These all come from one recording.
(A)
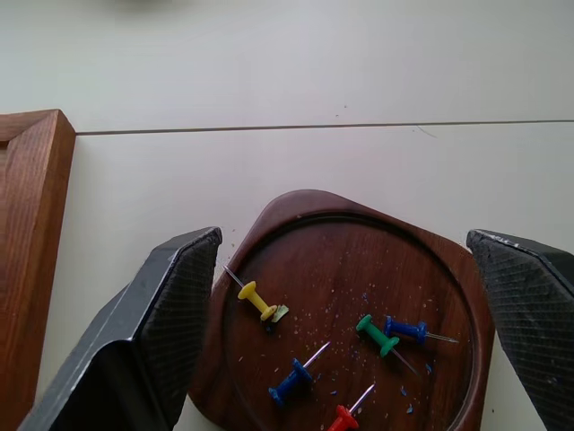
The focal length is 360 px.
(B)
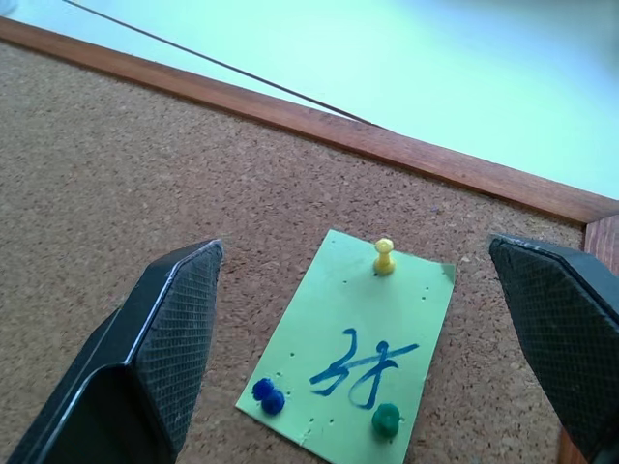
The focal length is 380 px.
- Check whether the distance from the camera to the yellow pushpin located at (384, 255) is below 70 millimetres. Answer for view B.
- No
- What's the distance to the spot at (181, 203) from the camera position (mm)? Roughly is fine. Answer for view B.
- About 163 millimetres.
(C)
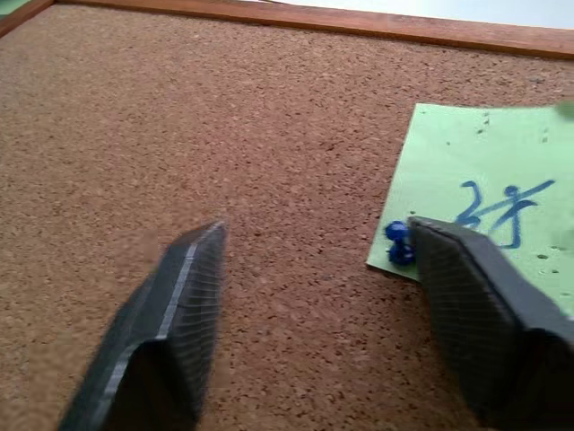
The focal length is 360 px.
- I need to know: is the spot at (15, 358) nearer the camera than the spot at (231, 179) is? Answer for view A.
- Yes
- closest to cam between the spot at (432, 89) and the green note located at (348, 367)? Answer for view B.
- I'd say the green note located at (348, 367).
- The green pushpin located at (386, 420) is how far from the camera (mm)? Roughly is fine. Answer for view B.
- I'd estimate 112 millimetres.
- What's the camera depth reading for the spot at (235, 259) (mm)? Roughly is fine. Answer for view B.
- Depth: 148 millimetres.
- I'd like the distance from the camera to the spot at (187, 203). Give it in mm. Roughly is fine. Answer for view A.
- I'd estimate 163 millimetres.
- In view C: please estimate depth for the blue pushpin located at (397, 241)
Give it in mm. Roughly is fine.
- The blue pushpin located at (397, 241) sits about 101 millimetres away.
